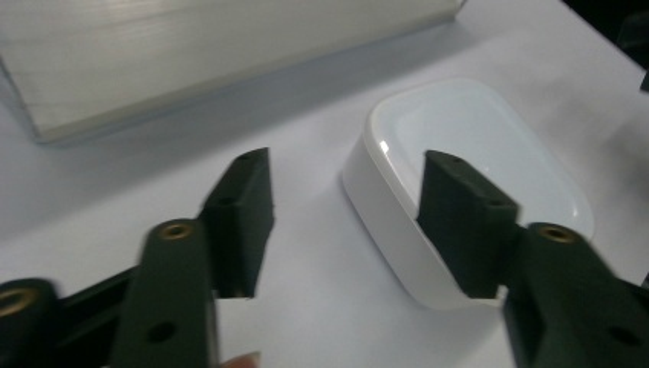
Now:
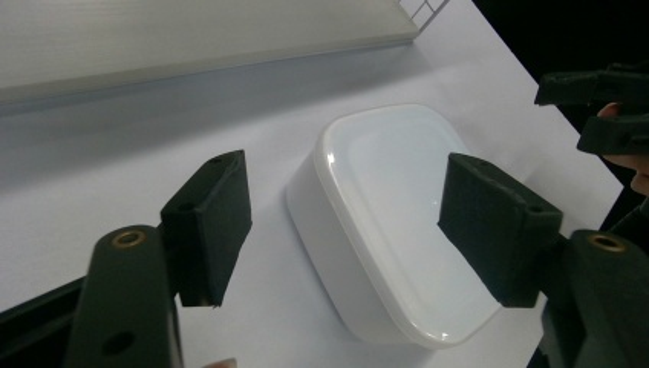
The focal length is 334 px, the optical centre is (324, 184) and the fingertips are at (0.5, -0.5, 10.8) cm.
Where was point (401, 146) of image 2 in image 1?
[447, 118]
